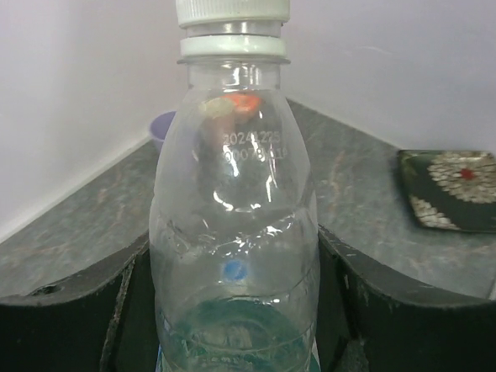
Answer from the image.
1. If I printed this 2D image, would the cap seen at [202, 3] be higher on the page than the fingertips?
yes
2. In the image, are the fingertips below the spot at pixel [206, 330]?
no
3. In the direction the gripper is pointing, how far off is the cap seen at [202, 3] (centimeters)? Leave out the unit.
0.5
